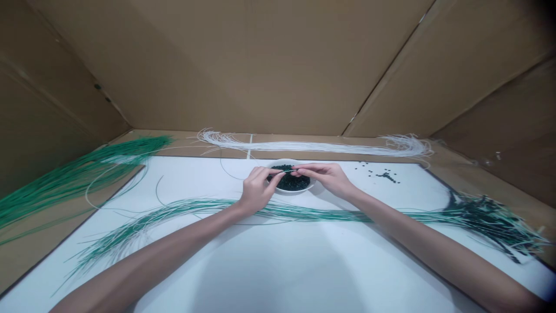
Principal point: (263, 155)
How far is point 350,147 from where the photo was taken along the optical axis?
45.0 cm

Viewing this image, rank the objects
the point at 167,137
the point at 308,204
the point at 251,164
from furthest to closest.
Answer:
the point at 167,137
the point at 251,164
the point at 308,204

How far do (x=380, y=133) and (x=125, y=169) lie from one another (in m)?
0.835

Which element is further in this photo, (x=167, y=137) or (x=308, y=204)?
(x=167, y=137)

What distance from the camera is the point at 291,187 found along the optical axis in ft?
0.988

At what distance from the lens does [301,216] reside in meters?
0.266

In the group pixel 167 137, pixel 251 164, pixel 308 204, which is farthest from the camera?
pixel 167 137

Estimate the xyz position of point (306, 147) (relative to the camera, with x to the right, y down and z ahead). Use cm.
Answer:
(13.9, -3.6, 44.1)

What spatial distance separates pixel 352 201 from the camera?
234 mm

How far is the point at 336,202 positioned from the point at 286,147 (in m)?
0.241

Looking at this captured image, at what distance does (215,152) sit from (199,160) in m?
0.057

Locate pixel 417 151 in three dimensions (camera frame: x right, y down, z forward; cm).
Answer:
(50.3, -1.8, 44.9)

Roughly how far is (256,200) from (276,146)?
0.862 feet

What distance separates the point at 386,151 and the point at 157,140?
742 millimetres

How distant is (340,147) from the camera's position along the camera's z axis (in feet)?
1.477

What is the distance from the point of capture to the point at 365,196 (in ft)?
0.737

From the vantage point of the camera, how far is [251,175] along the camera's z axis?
0.825ft

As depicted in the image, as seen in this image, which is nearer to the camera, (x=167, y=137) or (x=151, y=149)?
(x=151, y=149)

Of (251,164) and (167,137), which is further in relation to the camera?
(167,137)

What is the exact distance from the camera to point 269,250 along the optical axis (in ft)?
0.726

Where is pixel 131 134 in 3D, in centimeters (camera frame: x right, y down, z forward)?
(-46.7, -10.4, 48.6)

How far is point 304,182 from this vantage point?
0.303 m

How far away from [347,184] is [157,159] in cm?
47.1
